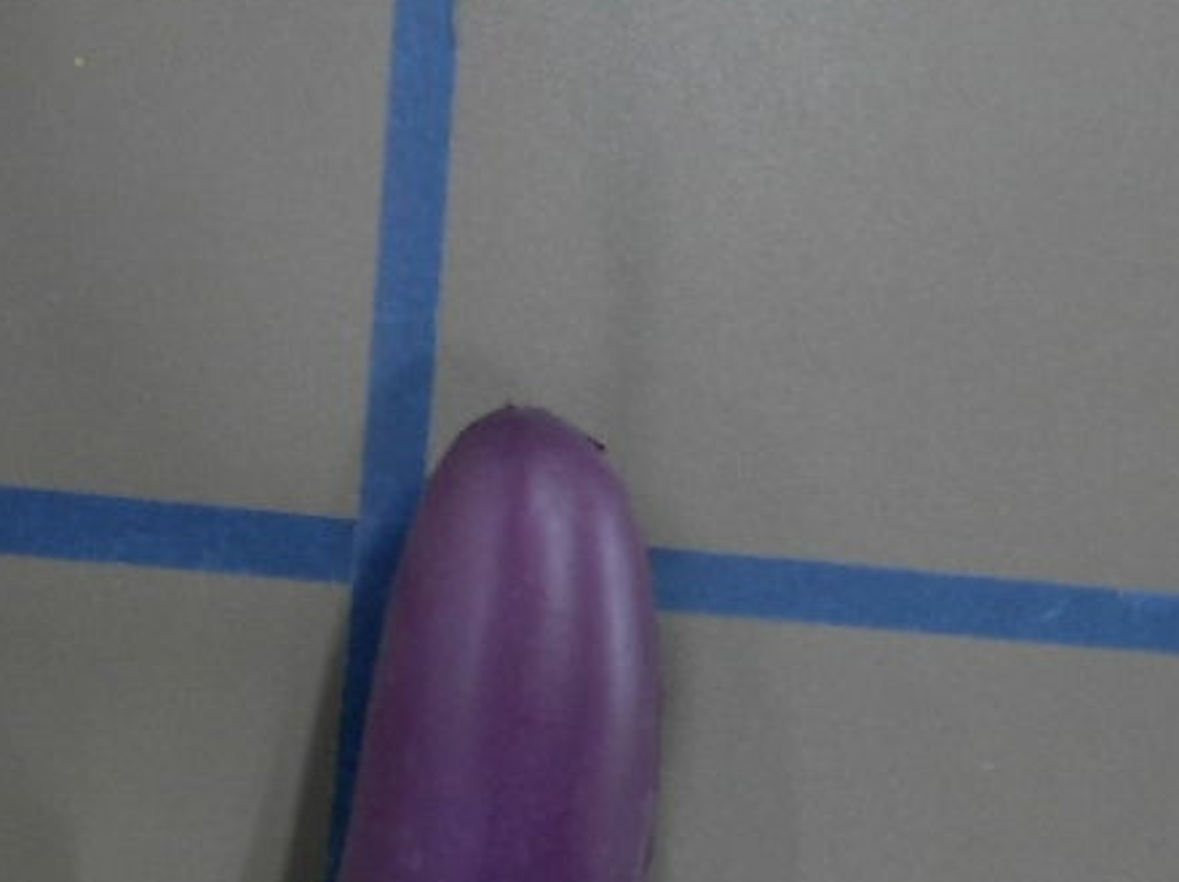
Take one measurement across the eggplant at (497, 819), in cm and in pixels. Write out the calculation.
True size ≈ 4.1 cm
Edges: (358, 785), (648, 856)
Size in pixels = √((648 - 358)² + (856 - 785)²) = 299 px
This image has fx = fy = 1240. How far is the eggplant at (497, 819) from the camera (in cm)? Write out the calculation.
Depth = focal length · true size / size in pixels = 1240 · 4.1 / 299 = 17.0 cm
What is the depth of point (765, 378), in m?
0.197
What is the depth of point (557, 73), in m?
0.193
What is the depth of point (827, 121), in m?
0.198
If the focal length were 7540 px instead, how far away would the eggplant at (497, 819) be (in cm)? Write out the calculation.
Depth = focal length · true size / size in pixels = 7540 · 4.1 / 299 = 103.4 cm
